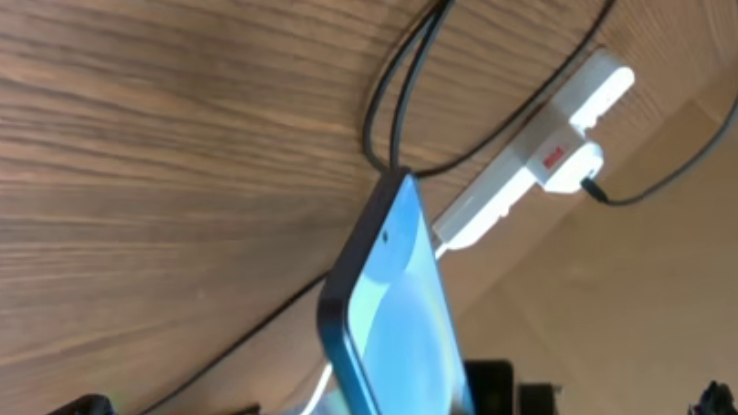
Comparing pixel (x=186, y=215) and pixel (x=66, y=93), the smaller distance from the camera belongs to pixel (x=66, y=93).
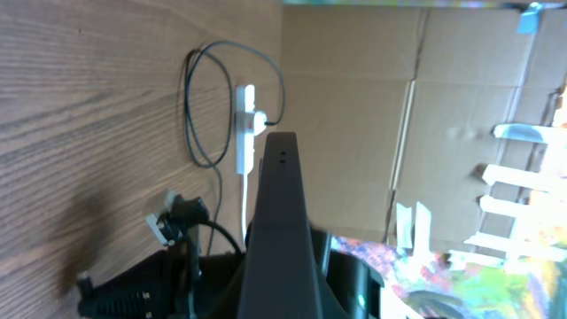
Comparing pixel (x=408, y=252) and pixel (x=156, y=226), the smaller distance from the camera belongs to pixel (x=156, y=226).
